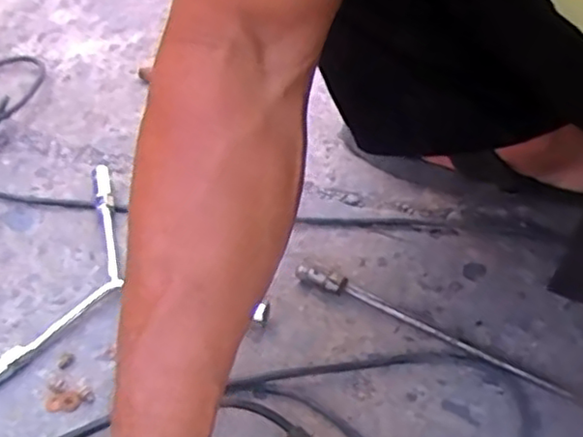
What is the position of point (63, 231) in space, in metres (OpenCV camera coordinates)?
(-0.211, 0.013, 0.611)

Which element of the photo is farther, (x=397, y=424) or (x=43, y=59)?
(x=43, y=59)

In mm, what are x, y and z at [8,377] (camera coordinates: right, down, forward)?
(-217, 123, 503)

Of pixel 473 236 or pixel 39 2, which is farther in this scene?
pixel 39 2

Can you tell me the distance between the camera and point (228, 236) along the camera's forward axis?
0.325 metres

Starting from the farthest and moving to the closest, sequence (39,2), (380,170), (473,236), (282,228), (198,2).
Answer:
(39,2)
(380,170)
(473,236)
(282,228)
(198,2)

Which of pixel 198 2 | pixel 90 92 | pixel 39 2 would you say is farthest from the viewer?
pixel 39 2

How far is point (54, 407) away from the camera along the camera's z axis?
1.596ft

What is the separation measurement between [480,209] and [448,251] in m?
0.067

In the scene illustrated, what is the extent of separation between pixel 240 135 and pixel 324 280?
0.241 meters

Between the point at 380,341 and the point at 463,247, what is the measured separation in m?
0.129

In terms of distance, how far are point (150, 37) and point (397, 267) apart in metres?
0.468

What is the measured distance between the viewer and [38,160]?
2.244 ft

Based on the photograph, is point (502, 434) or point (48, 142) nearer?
point (502, 434)

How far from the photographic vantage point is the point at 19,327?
54.0 cm

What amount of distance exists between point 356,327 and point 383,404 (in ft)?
0.225

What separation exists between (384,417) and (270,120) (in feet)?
0.831

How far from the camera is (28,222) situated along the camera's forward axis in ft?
2.046

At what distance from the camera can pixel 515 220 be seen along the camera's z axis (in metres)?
0.601

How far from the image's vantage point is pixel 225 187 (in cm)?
32.1

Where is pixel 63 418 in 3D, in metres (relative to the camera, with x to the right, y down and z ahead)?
(-0.167, 0.147, 0.479)

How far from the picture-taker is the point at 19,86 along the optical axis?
2.528ft

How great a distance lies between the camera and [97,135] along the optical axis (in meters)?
0.702
